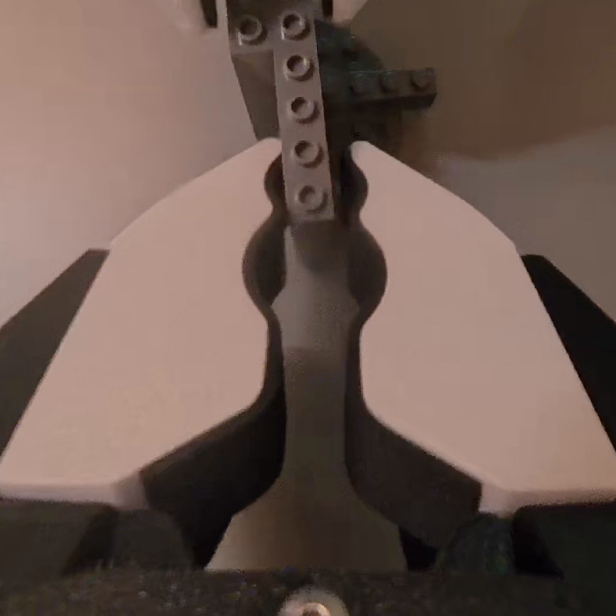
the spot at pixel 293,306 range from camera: 16.6 centimeters
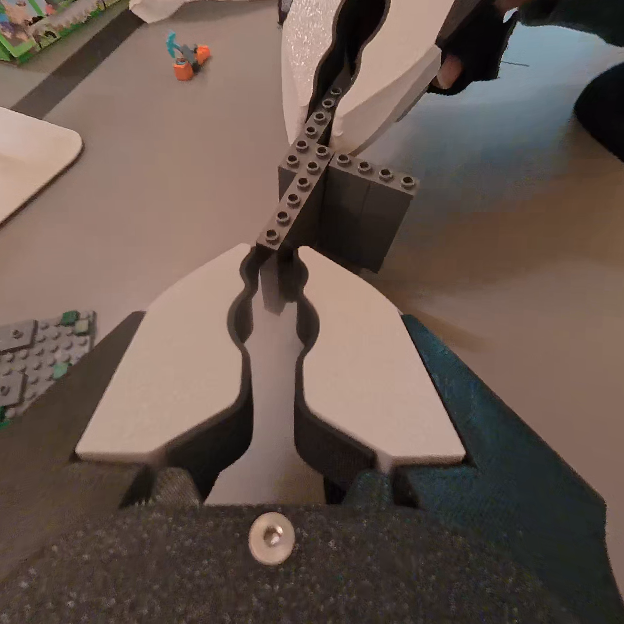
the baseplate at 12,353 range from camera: 19.8 centimeters
